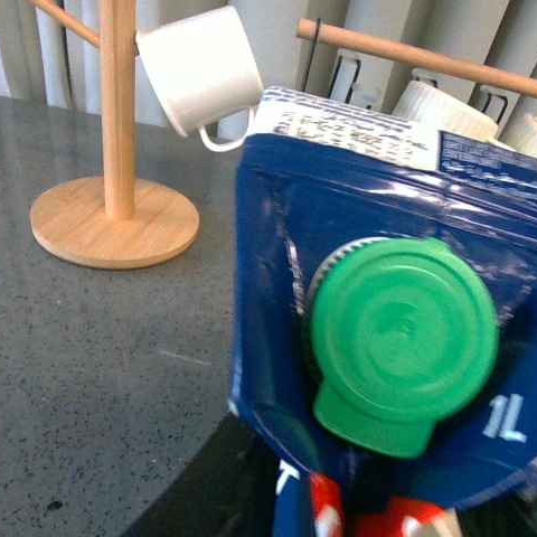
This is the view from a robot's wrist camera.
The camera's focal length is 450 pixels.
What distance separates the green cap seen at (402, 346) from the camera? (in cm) 7.0cm
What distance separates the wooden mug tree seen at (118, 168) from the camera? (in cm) 33.4cm
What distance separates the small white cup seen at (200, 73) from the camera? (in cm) 28.4cm
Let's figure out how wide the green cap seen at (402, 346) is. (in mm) 29mm
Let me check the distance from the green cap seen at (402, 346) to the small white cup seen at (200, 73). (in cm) 27.0cm
